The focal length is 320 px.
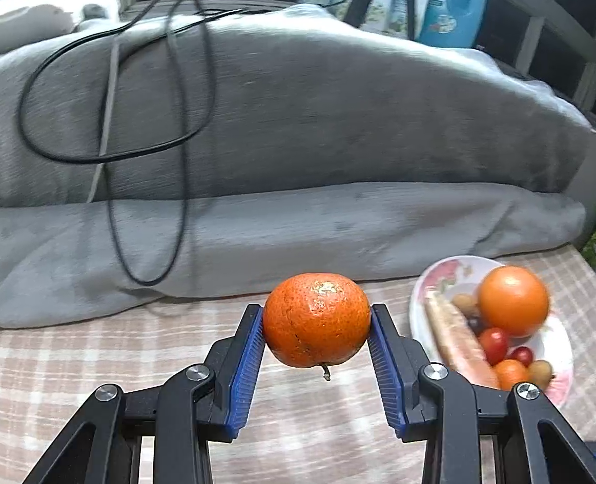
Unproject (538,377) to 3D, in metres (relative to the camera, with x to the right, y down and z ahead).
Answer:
(0.191, 0.112, 0.181)

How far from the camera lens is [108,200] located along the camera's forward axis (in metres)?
0.215

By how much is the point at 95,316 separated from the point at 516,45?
1642 mm

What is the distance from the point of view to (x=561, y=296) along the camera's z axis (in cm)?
30.0

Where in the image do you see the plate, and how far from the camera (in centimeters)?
[556,353], 20.8 centimeters

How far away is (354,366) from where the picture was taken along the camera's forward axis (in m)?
0.225

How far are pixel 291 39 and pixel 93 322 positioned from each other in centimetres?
26.1

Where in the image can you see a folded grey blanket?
(272, 138)

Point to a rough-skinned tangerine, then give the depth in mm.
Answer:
(316, 319), 100 mm

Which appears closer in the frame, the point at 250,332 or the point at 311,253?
the point at 250,332

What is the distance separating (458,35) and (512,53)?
0.926 metres

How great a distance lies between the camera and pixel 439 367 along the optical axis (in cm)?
7.8

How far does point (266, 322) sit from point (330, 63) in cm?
18.0

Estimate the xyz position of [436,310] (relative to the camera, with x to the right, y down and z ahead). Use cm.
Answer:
(10.6, 5.4, 22.4)

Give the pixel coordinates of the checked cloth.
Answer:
[67,378]

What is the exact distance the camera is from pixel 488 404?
0.064 m

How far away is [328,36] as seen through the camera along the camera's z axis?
0.612 feet

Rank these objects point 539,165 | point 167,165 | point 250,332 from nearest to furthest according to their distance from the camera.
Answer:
point 250,332 < point 167,165 < point 539,165

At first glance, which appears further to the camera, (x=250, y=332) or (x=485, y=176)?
(x=485, y=176)

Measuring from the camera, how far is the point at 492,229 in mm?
315

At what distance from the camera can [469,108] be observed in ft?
0.810
